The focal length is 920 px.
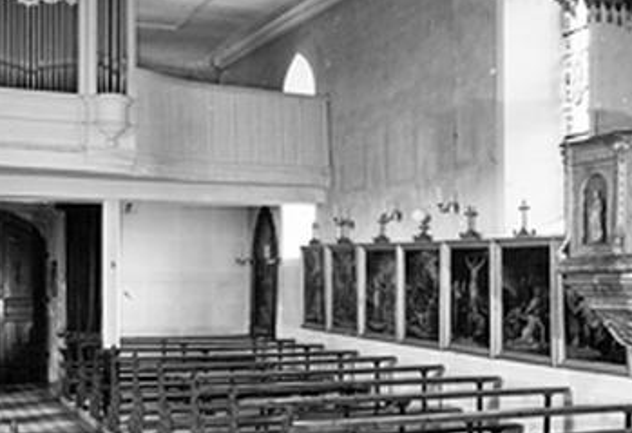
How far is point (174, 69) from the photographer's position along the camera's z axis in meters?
19.3

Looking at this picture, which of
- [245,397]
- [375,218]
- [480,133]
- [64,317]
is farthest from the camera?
[64,317]

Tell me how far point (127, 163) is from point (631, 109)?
629cm

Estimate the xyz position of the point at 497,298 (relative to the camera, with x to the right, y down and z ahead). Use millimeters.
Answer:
(1918, 858, 9944)

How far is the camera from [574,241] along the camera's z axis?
22.8 ft

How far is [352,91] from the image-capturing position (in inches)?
533

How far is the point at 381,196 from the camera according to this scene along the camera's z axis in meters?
12.7

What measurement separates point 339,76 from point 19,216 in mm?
6706

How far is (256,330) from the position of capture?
1697 centimetres

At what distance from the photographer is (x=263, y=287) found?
1732 centimetres

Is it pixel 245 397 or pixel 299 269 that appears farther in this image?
pixel 299 269

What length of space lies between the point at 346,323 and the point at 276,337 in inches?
108

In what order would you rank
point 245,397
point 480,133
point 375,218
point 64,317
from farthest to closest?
point 64,317
point 375,218
point 480,133
point 245,397

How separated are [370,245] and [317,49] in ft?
12.7

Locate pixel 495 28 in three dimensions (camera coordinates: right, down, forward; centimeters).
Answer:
(201, -213, 1033)

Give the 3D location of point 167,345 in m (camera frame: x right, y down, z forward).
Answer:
(-1.98, 1.70, 12.18)

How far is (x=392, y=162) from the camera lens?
40.8ft

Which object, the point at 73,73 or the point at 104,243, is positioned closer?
the point at 73,73

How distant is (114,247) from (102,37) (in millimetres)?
3510

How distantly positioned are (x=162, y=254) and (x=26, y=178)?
5.99 m

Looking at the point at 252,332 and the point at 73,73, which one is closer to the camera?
the point at 73,73

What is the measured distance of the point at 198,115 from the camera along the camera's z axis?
13120 mm

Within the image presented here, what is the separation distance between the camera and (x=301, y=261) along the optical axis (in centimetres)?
1486
